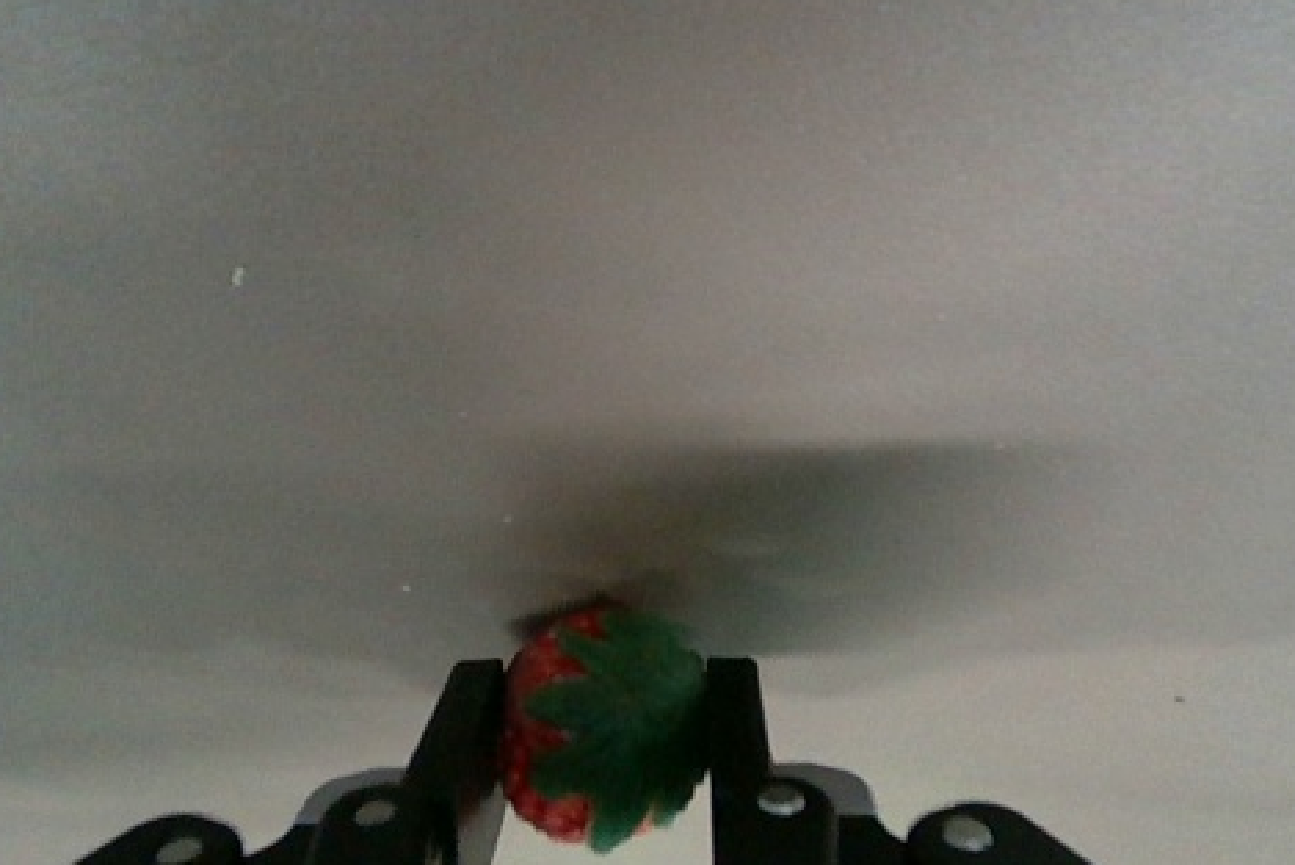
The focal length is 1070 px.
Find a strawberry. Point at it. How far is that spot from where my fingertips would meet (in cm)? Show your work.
Where the fingertips would meet: at (604, 717), depth: about 16.4 cm
Strawberry: at (603, 725), depth: about 14.2 cm
Ahead = object depth - fingertip depth = 14.2 - 16.4 = -2.2 cm
Right of the fingertips: about 0.1 cm
Down from the fingertips: about -0.7 cm
Total distance = sqrt(ahead^2 + right^2 + down^2) = sqrt((-2.2)^2 + 0.1^2 + (-0.7)^2) = 2.3 cm
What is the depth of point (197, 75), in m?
0.11
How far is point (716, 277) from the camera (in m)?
0.12
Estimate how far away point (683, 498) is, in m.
0.14
